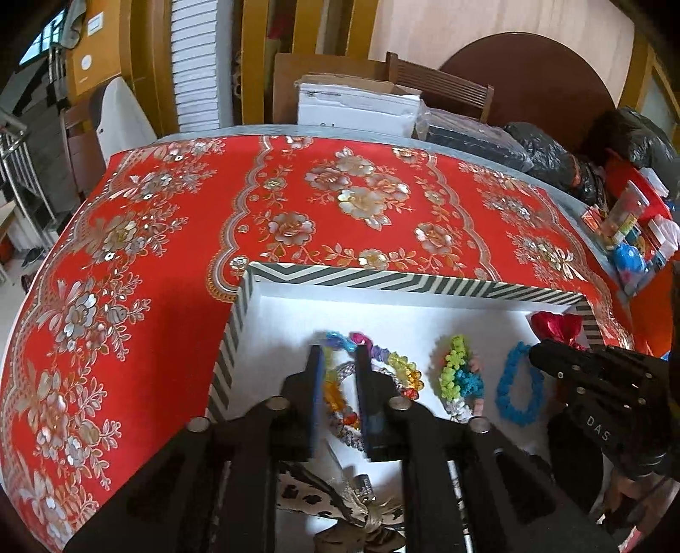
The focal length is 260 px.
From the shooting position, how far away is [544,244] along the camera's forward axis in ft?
0.97

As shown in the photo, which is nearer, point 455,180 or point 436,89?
point 455,180

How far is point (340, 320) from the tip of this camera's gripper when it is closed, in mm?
51

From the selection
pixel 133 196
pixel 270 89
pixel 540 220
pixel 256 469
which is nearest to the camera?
pixel 256 469

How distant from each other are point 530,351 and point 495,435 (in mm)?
154

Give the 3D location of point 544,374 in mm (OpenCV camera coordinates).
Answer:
(182, 79, 171)

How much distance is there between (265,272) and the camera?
6.49 inches

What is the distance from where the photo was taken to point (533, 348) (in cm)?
16.3

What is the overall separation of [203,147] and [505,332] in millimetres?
456

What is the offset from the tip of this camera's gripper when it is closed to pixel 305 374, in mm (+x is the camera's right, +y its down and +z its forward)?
(-13, -1, -34)

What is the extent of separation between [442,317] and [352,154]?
27.7cm

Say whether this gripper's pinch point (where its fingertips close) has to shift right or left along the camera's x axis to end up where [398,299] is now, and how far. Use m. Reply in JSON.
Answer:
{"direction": "right", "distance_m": 0.042}

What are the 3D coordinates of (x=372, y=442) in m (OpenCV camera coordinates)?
(0.009, 0.045, 0.065)

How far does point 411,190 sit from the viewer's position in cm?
31.2

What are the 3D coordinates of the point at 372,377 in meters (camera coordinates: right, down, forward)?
(0.012, 0.034, 0.094)

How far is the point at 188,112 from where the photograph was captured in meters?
0.71

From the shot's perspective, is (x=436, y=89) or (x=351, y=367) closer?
(x=351, y=367)

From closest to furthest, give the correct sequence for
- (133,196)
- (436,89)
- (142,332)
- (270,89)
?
(142,332), (133,196), (436,89), (270,89)

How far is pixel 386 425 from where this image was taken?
7.1 centimetres

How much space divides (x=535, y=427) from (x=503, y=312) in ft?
0.36

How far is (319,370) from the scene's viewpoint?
4.05 inches

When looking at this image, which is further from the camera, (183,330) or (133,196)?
(133,196)

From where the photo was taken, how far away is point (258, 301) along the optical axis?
0.570ft

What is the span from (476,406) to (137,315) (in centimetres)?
26.4

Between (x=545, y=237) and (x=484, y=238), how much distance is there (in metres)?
0.15

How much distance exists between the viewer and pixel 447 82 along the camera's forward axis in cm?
59.1

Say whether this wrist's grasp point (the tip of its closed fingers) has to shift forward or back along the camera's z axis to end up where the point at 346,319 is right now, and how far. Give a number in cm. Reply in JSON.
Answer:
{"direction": "forward", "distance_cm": 5.1}
